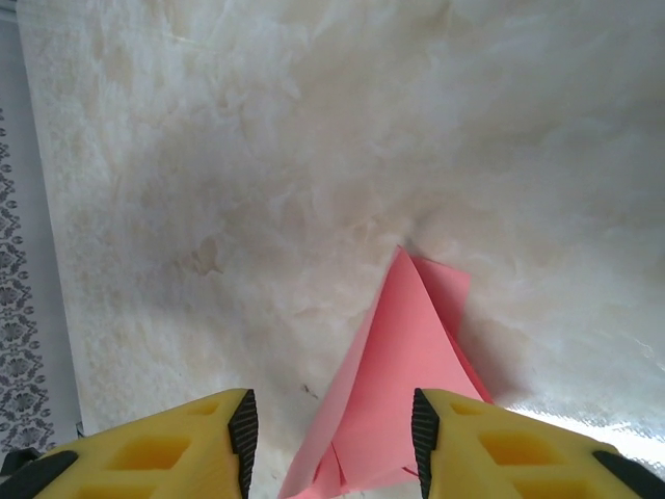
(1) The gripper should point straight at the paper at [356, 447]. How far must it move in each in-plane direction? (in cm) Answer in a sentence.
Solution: Translate 1.2 cm right and 10.4 cm down.
